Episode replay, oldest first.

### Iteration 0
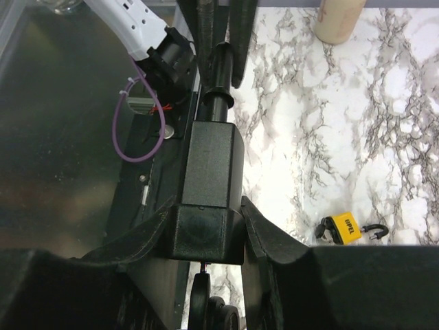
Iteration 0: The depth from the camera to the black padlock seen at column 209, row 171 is 10.1 centimeters.

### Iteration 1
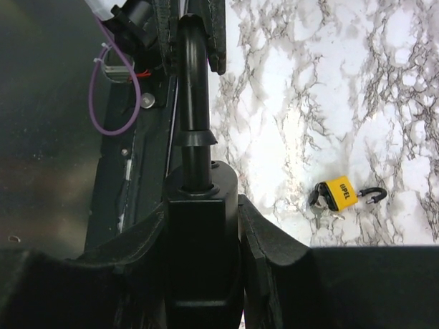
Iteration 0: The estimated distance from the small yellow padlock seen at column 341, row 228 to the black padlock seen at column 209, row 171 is 37.9 centimeters.

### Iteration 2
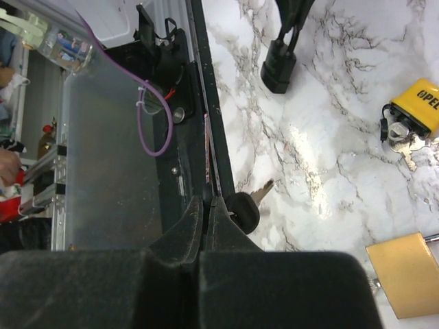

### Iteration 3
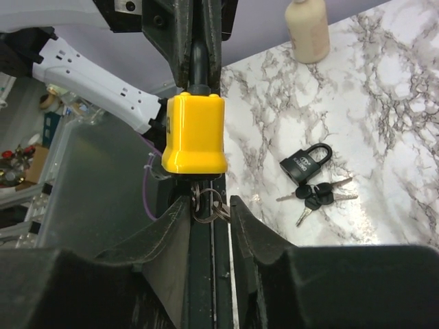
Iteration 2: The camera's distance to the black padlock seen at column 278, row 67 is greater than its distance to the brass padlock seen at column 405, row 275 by 9.3 centimeters.
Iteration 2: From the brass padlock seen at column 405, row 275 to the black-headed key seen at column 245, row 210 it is 18.3 centimeters.

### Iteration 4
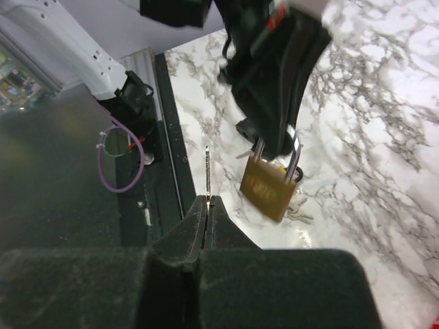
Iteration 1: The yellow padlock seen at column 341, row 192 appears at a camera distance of 40.6 centimeters.

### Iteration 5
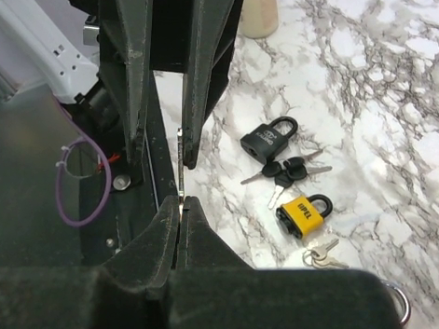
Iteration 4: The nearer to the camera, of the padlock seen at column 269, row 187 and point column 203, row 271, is point column 203, row 271.
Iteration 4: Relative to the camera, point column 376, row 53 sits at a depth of 57.7 centimeters.
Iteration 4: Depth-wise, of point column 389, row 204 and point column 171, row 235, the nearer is point column 171, row 235.
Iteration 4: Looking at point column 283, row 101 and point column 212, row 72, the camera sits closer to point column 283, row 101.
